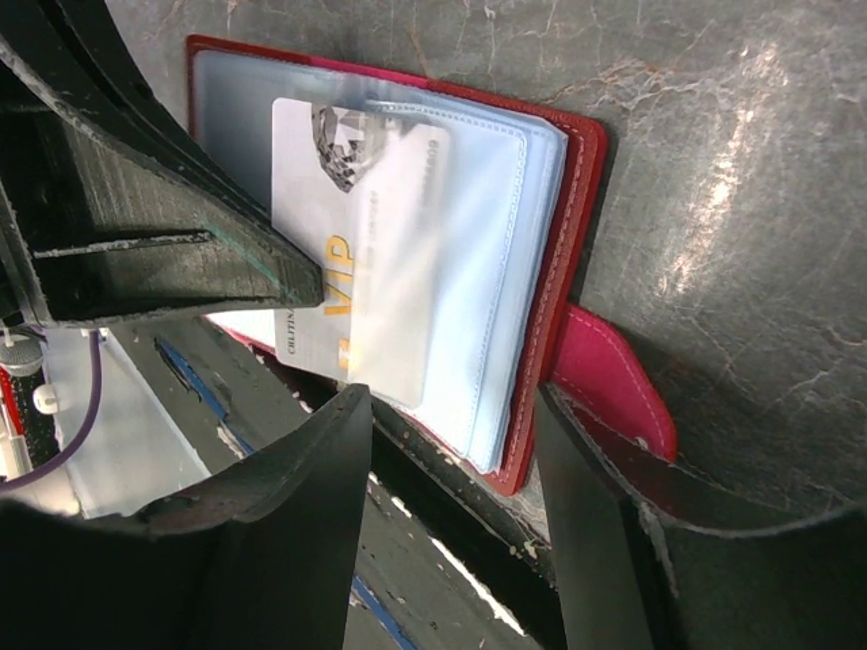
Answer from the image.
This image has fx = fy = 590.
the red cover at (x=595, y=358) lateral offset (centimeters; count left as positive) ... -3.3
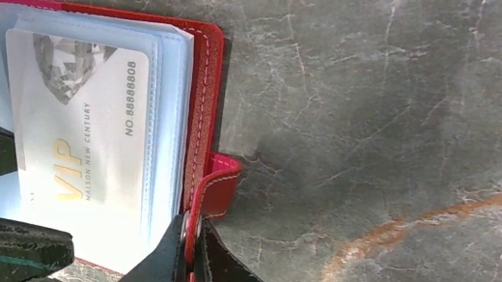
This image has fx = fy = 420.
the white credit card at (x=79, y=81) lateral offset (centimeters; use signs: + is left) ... 3.8
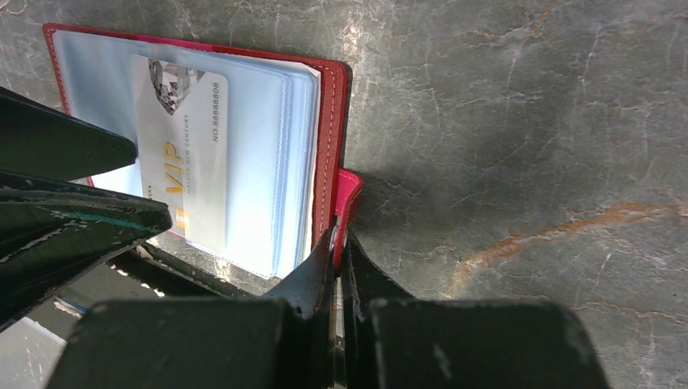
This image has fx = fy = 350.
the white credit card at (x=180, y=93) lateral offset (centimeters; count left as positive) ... 6.8
